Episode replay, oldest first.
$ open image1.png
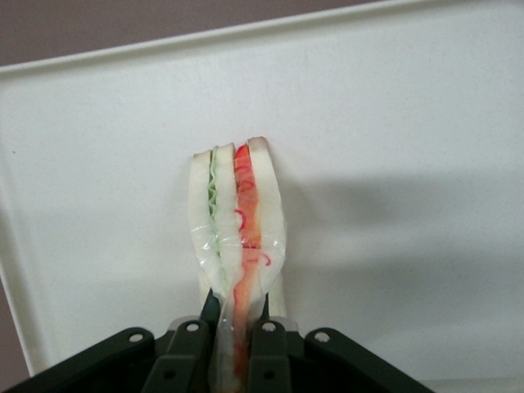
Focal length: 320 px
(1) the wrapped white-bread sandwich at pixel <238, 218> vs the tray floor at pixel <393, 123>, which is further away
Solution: The farther one is the tray floor.
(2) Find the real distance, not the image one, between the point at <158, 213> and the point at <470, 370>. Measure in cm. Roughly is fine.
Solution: Estimated: 24 centimetres.
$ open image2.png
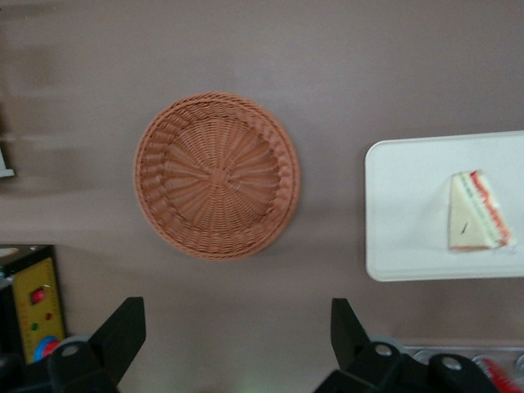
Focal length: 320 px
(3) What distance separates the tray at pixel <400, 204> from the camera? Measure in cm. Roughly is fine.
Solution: It's 59 centimetres away.
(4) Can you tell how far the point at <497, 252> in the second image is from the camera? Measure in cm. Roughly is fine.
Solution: Looks like 59 centimetres.
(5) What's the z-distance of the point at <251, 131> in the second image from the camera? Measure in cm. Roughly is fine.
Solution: Close to 57 centimetres.
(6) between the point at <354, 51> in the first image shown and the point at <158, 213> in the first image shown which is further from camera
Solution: The point at <158, 213> in the first image shown is more distant.
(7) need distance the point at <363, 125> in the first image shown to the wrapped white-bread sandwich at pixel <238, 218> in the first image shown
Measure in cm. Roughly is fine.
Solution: roughly 10 centimetres
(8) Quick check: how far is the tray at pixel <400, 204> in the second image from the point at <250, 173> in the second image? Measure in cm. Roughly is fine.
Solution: About 28 centimetres, straight-line.
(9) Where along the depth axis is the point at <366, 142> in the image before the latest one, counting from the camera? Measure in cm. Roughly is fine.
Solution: Depth: 20 centimetres.
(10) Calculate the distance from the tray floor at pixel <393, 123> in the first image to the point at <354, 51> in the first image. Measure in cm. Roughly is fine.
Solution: approx 5 centimetres
